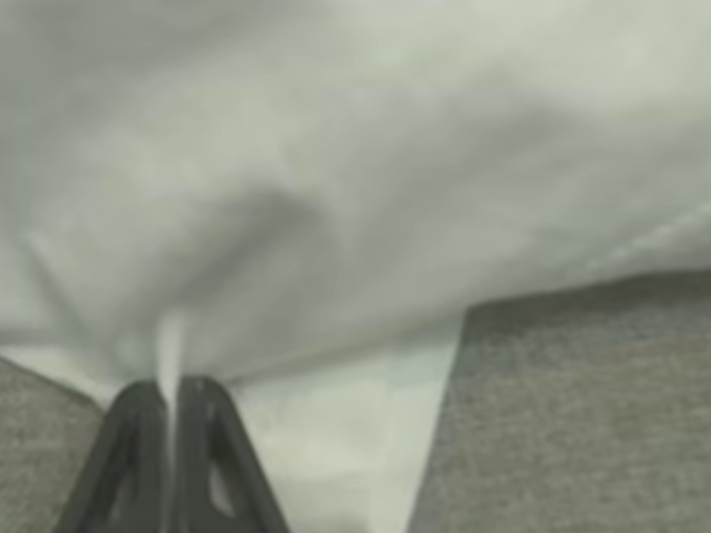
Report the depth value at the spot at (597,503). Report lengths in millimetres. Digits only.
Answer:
107
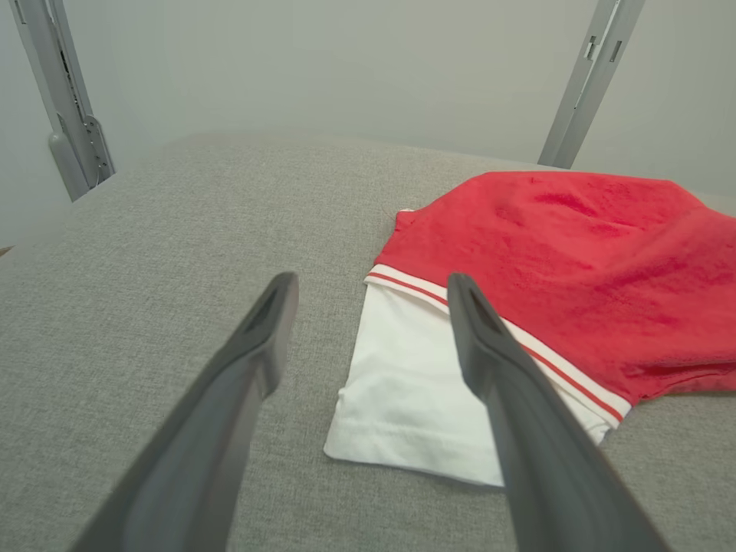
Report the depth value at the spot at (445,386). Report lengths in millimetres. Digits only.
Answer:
192
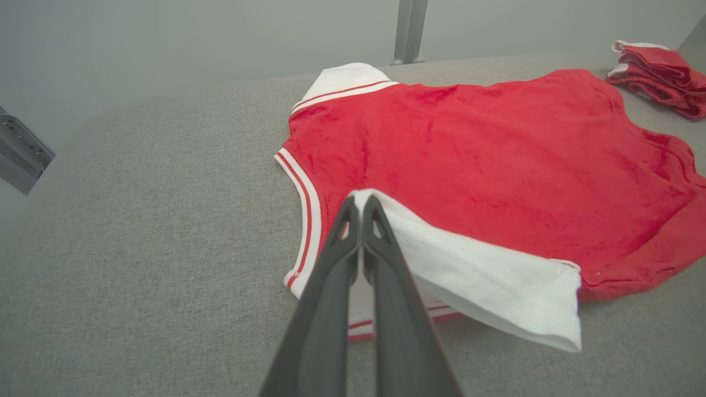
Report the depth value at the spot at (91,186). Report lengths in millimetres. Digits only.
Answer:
271
